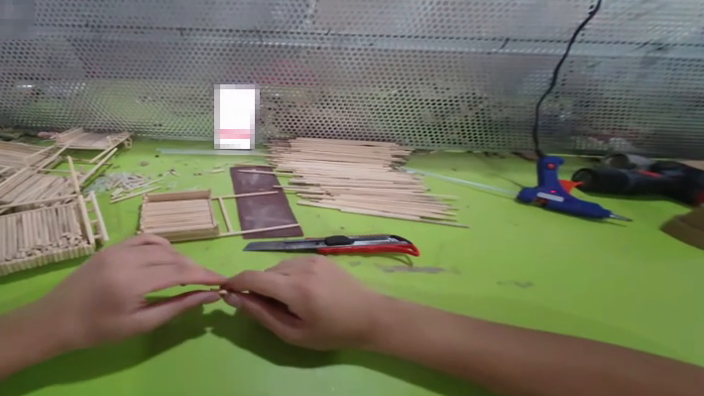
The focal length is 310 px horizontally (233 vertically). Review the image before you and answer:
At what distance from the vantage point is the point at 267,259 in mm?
351

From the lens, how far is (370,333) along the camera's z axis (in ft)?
0.872

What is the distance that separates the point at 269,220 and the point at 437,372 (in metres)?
0.245

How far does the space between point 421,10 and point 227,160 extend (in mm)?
619

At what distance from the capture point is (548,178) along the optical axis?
61.6 cm

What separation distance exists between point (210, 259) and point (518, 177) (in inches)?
23.73

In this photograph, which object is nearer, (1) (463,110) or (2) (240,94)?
(2) (240,94)

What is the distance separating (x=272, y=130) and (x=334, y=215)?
0.389 metres

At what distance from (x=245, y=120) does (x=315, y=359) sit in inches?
18.57

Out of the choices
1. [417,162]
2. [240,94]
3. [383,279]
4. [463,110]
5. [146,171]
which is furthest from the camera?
[463,110]

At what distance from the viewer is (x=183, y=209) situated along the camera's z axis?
15.16 inches

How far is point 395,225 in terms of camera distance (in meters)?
0.476

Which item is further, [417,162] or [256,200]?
[417,162]

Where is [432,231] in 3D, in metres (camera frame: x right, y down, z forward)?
(0.097, 0.056, 0.481)

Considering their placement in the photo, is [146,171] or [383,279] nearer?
[383,279]

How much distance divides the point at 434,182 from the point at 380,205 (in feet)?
0.514

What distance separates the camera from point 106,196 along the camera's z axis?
0.370m

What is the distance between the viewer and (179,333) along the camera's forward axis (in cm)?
25.0

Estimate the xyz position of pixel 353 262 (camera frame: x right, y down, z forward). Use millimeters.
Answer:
(-2, 96, 389)

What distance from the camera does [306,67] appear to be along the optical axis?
751 millimetres

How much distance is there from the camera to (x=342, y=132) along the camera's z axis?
2.439 ft

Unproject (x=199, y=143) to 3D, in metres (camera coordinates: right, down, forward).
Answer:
(-0.307, -0.147, 0.582)

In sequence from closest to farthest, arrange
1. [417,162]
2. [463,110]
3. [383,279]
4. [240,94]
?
[383,279]
[240,94]
[417,162]
[463,110]
